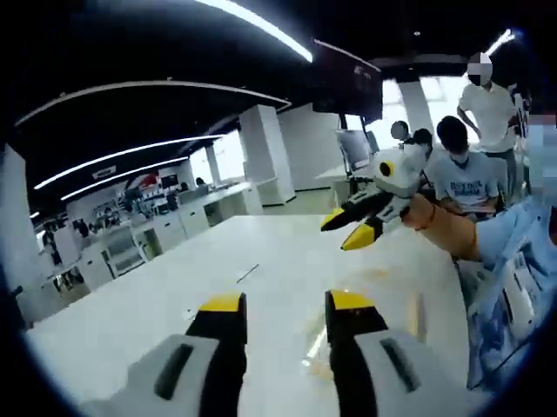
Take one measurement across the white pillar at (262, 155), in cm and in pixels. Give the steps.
Physical size: about 101.1 cm
Edge pixels: (246, 159), (285, 151)
Size in pixels = sqrt((285 - 246)^2 + (159 - 151)^2) = 40 px
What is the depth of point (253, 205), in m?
3.243
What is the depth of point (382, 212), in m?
0.242
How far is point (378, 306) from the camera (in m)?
0.283
